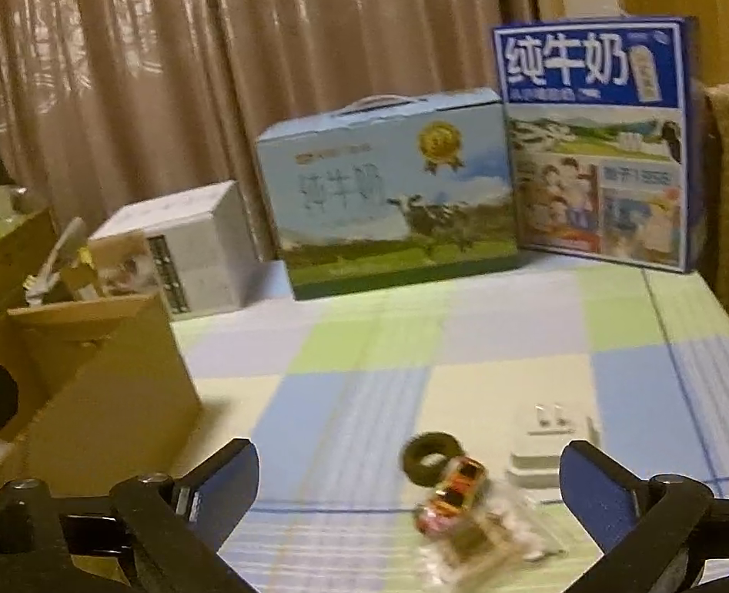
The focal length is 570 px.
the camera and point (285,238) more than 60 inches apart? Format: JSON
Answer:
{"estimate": false}
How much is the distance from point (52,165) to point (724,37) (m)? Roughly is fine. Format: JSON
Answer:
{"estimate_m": 1.93}
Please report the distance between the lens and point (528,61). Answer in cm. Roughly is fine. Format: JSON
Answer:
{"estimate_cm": 59}
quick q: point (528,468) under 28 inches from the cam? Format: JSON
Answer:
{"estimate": true}
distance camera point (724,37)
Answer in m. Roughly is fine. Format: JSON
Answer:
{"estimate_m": 0.57}
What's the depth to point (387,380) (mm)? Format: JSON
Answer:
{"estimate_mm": 524}
